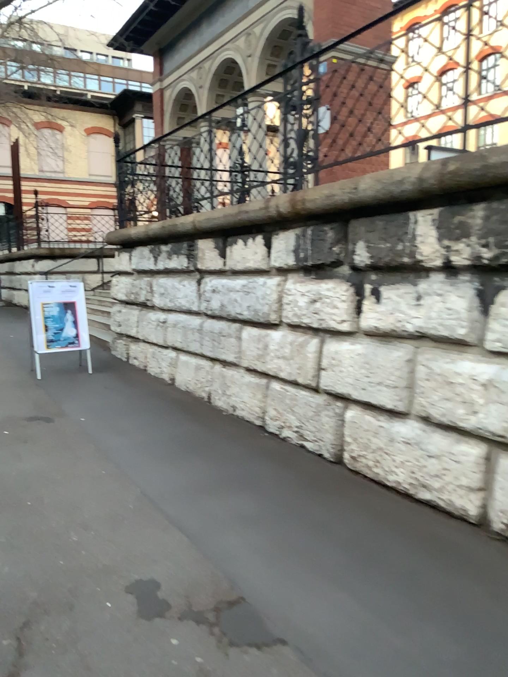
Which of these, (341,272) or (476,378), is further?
(341,272)

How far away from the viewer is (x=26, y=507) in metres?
3.29

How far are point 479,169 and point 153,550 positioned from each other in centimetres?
252

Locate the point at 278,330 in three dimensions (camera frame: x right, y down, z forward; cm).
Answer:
(20, 0, 457)

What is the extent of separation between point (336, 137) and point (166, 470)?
2.70 metres

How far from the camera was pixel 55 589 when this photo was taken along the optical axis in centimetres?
249

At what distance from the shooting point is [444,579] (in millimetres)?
2535

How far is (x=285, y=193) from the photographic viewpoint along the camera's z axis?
175 inches

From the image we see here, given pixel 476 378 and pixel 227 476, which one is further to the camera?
pixel 227 476

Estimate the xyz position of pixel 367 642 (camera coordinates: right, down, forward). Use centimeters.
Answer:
(44, 119, 214)

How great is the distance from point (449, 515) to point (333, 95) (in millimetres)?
2976

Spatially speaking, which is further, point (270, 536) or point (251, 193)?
point (251, 193)

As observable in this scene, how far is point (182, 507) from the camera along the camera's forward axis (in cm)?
330

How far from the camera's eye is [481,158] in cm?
281

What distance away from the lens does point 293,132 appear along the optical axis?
4.41 meters

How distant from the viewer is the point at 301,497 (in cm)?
345

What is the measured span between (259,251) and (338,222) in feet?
3.42

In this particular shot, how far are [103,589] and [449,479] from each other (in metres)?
1.89

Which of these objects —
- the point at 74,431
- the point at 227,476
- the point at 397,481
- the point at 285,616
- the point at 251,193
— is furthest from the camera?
the point at 251,193

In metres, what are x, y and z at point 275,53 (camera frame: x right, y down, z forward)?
(0.19, -2.32, 4.68)

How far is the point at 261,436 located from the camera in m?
4.65

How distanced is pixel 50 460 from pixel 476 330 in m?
2.97

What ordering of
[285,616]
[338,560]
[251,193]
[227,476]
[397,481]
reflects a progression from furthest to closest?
[251,193]
[227,476]
[397,481]
[338,560]
[285,616]
